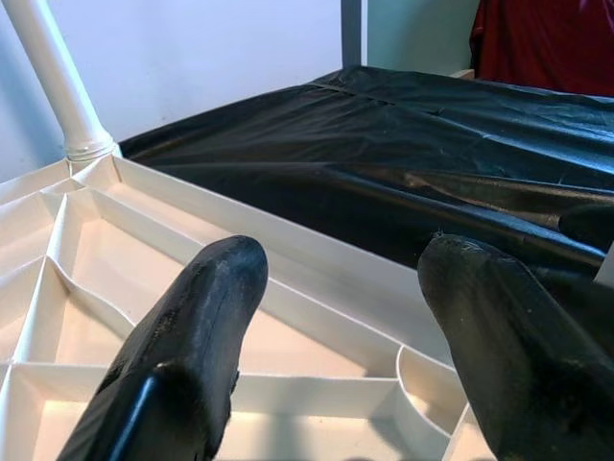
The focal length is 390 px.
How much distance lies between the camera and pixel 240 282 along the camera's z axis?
81 mm

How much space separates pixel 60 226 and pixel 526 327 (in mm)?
322

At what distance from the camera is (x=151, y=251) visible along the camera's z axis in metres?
0.311

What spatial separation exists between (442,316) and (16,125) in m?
0.492

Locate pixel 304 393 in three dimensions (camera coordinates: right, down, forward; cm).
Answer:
(-0.2, 7.2, 17.4)

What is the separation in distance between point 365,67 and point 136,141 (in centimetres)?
52.4

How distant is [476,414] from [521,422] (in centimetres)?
1.6

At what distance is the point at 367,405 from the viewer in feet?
0.565

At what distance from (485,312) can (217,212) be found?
0.877 feet

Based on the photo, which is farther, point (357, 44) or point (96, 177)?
point (357, 44)

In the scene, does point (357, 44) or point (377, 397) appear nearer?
point (377, 397)

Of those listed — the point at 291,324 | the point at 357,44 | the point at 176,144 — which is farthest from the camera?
the point at 357,44

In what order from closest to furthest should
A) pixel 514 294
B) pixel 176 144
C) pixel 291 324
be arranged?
pixel 514 294 < pixel 291 324 < pixel 176 144

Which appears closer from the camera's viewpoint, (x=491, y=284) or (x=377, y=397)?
(x=491, y=284)

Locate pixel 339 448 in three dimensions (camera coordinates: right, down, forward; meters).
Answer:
(0.013, 0.093, 0.167)

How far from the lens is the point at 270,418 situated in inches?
7.13

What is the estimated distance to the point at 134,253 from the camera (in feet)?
1.021

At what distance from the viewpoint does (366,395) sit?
170 mm

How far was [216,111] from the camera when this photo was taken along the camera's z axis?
580mm

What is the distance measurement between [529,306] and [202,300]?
0.179 ft

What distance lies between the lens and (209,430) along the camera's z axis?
6.5 cm

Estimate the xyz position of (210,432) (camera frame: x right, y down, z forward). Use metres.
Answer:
(-0.017, 0.034, 0.065)

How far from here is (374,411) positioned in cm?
17.3
